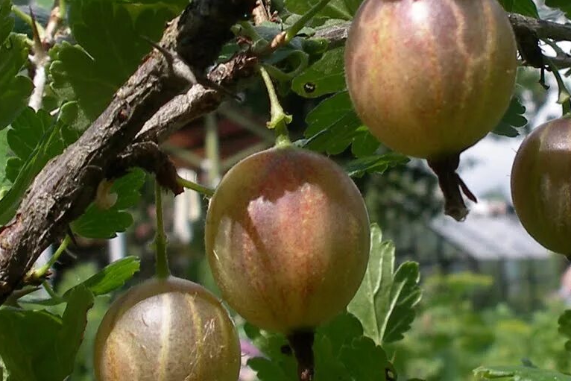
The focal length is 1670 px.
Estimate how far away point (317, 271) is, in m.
0.18
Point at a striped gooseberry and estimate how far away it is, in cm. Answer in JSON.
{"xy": [432, 68], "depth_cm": 16.8}
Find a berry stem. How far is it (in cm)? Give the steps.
Pixel: (159, 235)
Edges: (156, 181), (162, 277)
Apparent size = √((162 - 156)² + (277 - 181)²) = 96 px
Physical size ≈ 1.2 cm
Depth = focal length × physical size / apparent size = 1670 × 1.2 / 96 = 20.9 cm
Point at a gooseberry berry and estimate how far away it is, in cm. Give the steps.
Pixel: (288, 243)
Edges: (279, 148), (303, 379)
Apparent size = √((303 - 279)² + (379 - 148)²) = 232 px
Physical size ≈ 2.5 cm
Depth = focal length × physical size / apparent size = 1670 × 2.5 / 232 = 18.0 cm
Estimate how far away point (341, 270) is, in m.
0.18
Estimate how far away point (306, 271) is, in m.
0.18
